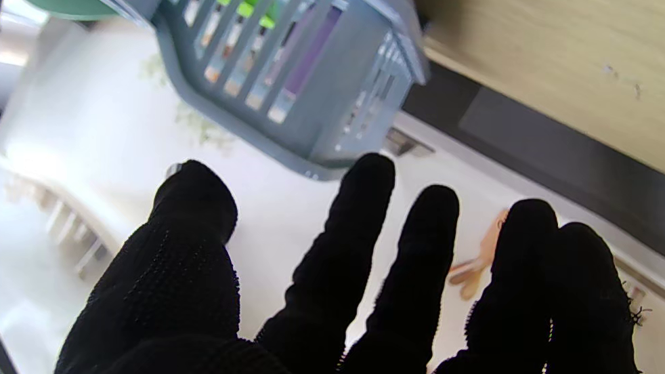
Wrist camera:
**Is the spot at pixel column 495, row 71 further back in the scene than the spot at pixel column 275, row 236?
[A] No [B] Yes**
A

**Calculate the distance from the spot at pixel column 276, row 33 to the spot at pixel column 608, row 66.
[A] 498 millimetres [B] 266 millimetres [C] 933 millimetres [D] 1749 millimetres**
B

**How much distance separates the camera from the spot at pixel column 270, row 270?
[A] 443 millimetres [B] 253 millimetres [C] 774 millimetres**
C

**Determine whether the spot at pixel column 234, row 3 or the spot at pixel column 142, row 34 is closer to the camera.
[A] the spot at pixel column 234, row 3 [B] the spot at pixel column 142, row 34**
A

**Give me the range from the camera to the spot at pixel column 608, row 66.
[A] 158 millimetres [B] 48 millimetres [C] 286 millimetres [D] 87 millimetres**
C

